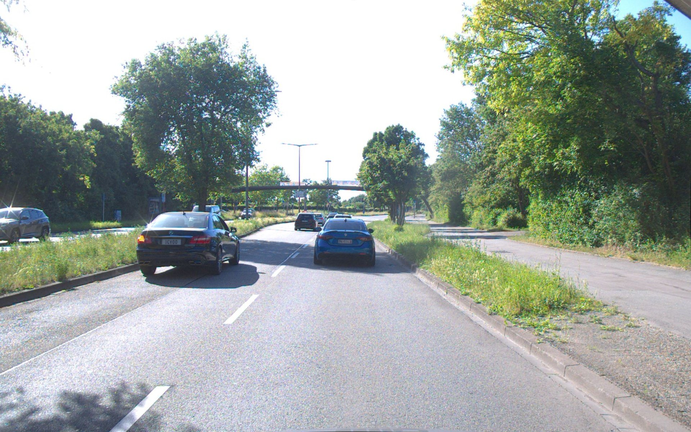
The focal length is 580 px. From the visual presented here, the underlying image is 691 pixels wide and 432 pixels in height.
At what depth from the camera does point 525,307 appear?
28.8 feet

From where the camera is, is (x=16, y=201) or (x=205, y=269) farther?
(x=16, y=201)

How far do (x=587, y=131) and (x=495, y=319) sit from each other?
1167cm

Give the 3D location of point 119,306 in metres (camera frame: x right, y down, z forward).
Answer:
(-3.76, 1.44, 9.41)

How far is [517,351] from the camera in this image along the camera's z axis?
21.5ft

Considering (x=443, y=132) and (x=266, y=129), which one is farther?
(x=443, y=132)

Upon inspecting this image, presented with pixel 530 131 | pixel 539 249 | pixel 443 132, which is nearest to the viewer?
pixel 539 249

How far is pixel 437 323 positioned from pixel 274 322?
7.68 ft

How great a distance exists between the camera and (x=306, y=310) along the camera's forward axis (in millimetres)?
9479

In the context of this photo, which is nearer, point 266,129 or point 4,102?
point 266,129

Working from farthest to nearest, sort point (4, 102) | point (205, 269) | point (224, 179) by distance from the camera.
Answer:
point (4, 102), point (224, 179), point (205, 269)

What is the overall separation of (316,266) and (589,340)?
435 inches

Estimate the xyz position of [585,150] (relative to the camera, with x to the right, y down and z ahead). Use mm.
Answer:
(6949, -1748, 17202)

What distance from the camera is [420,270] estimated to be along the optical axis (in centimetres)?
1580

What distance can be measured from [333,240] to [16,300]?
8.80m

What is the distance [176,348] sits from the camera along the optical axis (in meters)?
6.69

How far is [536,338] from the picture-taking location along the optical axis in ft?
22.7

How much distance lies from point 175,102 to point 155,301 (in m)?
19.9

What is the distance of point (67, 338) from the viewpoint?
7.08m

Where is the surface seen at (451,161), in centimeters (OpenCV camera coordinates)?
(1149, -559, 6672)

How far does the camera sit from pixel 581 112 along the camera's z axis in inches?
695

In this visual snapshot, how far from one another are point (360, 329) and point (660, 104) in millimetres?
19166

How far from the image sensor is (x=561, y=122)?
61.5 feet
